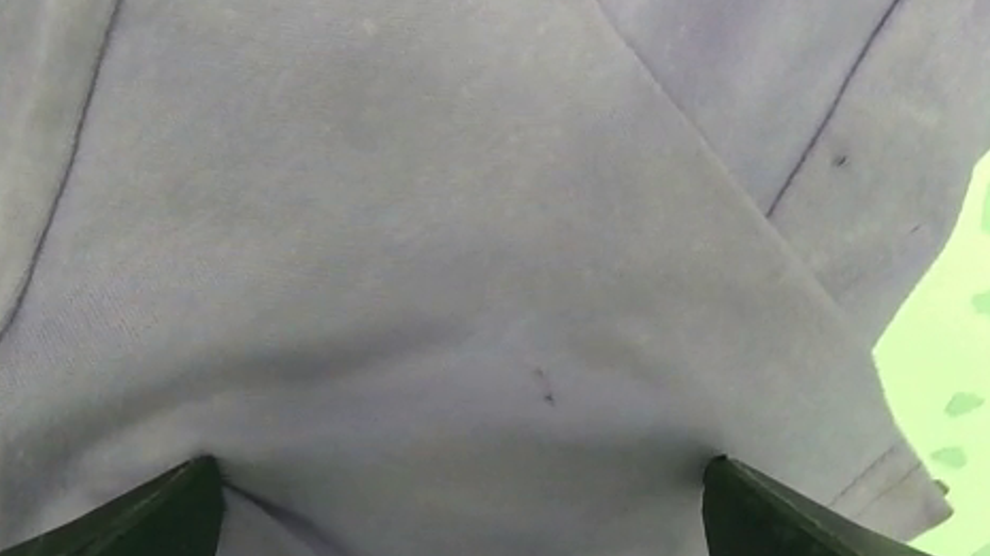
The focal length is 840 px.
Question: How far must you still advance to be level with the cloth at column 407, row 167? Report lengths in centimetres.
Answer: 3.2 centimetres

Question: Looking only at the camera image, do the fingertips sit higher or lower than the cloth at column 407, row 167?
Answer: Lower

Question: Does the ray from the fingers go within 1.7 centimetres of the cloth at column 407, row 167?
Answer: No

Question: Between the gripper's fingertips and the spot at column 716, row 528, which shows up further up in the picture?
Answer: The gripper's fingertips

